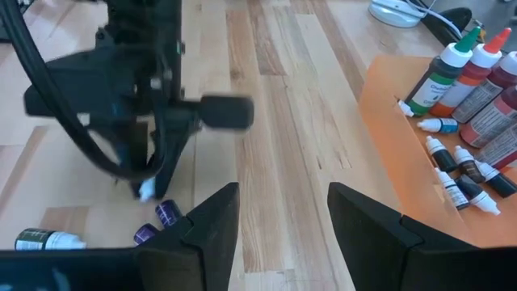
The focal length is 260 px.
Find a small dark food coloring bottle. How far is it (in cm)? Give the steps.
Location: (446, 162)
Edge pixels: (427, 136), (452, 171)
Apparent span = sqrt((452 - 427)^2 + (171 - 136)^2) = 43 px
Real span ≈ 4.9 cm
Depth = focal length * real span / apparent span = 260 * 4.9 / 43 = 29.6 cm
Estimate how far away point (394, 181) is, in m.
0.287
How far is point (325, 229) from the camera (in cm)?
25.4
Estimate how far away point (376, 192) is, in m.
0.284
